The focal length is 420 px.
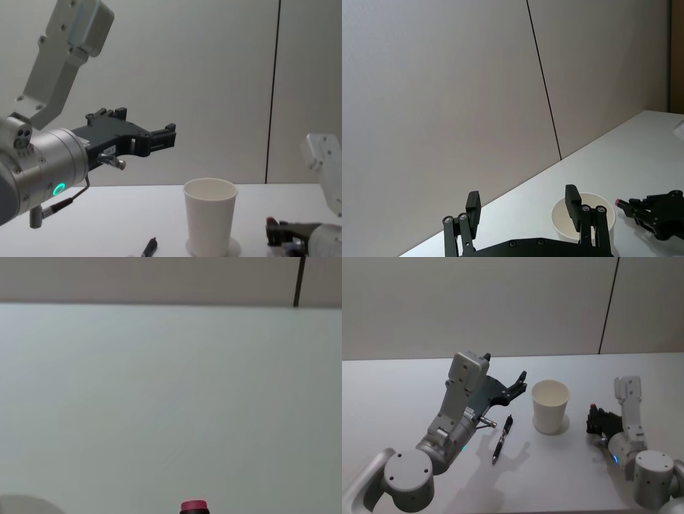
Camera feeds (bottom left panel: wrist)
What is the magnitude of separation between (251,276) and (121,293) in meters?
0.120

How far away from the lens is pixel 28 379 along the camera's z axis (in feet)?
1.088

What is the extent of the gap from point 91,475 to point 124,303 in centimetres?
20.1

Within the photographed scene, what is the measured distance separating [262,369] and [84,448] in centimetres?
14.8

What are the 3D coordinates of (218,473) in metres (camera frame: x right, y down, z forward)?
(0.029, 0.054, 0.255)

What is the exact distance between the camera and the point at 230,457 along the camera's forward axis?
264 millimetres

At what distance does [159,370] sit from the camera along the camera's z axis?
0.331 meters

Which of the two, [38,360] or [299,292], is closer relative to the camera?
[38,360]

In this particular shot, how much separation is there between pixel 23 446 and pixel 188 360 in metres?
0.140

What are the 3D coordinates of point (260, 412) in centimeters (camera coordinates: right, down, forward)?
(6.3, 1.9, 29.1)

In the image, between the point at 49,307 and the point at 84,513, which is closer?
the point at 84,513

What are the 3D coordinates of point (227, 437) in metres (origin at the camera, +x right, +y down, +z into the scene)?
(0.038, 0.035, 0.275)

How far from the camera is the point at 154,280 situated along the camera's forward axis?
15.41 inches

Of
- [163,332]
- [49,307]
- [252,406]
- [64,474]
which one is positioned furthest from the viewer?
[49,307]

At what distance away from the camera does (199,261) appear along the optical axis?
37.4 centimetres

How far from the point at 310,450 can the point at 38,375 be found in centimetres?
21.2

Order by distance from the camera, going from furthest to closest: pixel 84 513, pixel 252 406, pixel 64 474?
pixel 252 406
pixel 64 474
pixel 84 513

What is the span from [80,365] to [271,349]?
0.155 m

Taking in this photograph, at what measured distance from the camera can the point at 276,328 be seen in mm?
364

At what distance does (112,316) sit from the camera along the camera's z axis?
0.393 m

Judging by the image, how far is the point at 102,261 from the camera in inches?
15.20

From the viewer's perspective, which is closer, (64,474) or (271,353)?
(64,474)

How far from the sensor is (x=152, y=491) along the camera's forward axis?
247 mm
